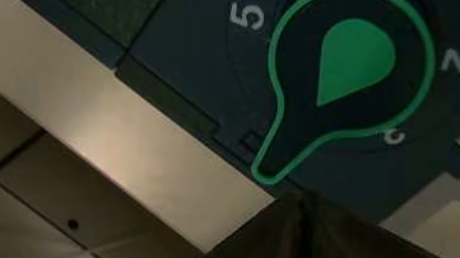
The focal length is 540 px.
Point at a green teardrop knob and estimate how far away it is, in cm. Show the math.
Location: (354, 71)
Edge pixels: (294, 2), (357, 137)
Span in pixels = √((357 − 294)² + (137 − 2)²) = 149 px
Physical span ≈ 4.0 cm
Distance from the camera = focal length × physical span / span in pixels = 540 × 4.0 / 149 = 14.5 cm
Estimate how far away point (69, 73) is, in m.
0.285
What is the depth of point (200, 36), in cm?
16.4
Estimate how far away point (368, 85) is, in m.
0.138
